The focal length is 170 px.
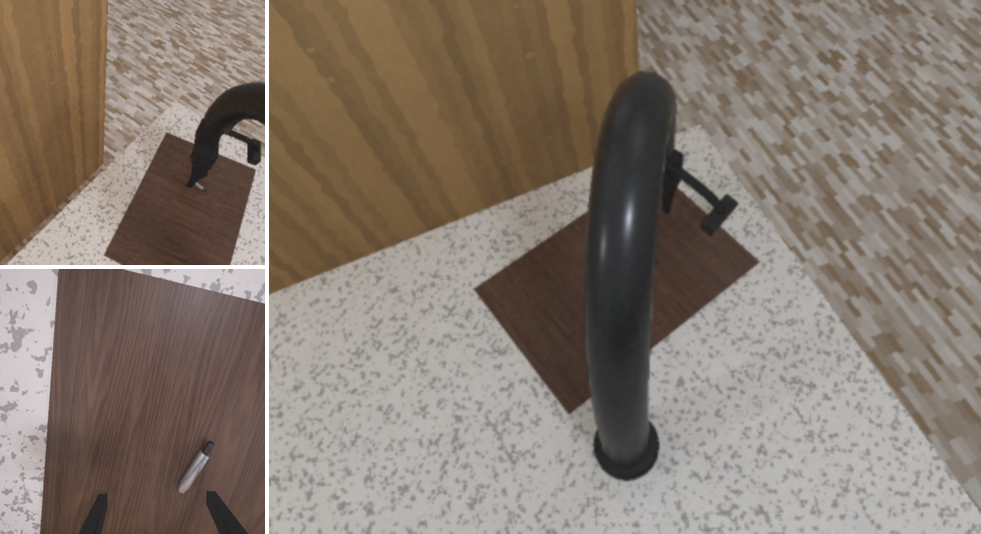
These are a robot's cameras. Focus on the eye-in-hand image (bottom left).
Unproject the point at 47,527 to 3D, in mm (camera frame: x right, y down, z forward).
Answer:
(-79, 118, 169)

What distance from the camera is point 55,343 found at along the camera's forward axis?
0.13 meters

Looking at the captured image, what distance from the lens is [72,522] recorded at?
166mm

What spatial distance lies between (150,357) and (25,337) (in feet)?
0.29

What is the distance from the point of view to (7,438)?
0.493 feet

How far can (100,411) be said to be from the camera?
137 mm

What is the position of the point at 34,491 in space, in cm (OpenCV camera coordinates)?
(-8.7, 8.0, 16.2)

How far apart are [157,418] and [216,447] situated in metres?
0.06

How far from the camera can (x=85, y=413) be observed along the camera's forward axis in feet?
0.45

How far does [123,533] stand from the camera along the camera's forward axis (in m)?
0.17

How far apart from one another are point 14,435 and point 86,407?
66 mm

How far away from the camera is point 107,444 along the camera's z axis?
143 millimetres

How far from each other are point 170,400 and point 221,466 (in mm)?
75

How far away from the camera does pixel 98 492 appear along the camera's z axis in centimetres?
15.6

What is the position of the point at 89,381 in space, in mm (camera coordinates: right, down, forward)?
(-31, -15, 131)

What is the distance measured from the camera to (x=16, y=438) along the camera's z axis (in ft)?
0.49
